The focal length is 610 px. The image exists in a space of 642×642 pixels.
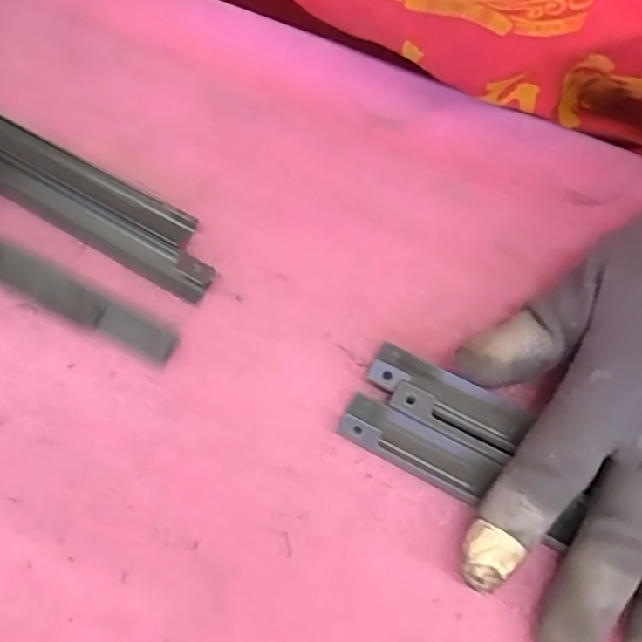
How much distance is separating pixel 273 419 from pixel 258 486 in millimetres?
25

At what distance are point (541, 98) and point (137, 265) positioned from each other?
0.599 feet

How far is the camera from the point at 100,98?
0.865ft

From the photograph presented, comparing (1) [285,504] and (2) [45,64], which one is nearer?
(1) [285,504]

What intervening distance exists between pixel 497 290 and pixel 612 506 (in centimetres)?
8.7

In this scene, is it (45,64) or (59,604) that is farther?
(45,64)

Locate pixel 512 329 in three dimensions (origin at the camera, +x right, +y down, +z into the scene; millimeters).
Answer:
(67, 2, 231)

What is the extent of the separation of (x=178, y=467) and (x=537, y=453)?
12.6 centimetres

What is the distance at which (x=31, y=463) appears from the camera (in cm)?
22.3

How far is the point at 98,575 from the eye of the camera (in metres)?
0.217

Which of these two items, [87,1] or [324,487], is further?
[87,1]

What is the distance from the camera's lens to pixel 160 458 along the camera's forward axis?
228mm

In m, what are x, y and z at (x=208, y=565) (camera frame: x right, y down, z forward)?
(-0.042, 0.087, 0.220)

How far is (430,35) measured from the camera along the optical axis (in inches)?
9.07

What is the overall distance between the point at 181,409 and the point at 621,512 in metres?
0.152

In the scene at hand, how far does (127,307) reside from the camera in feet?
0.795

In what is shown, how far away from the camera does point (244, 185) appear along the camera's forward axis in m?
0.259

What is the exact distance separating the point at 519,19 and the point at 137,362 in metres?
0.189

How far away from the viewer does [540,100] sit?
260 millimetres

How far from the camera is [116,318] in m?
0.241

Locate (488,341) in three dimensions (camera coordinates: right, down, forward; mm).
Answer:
(59, 7, 230)
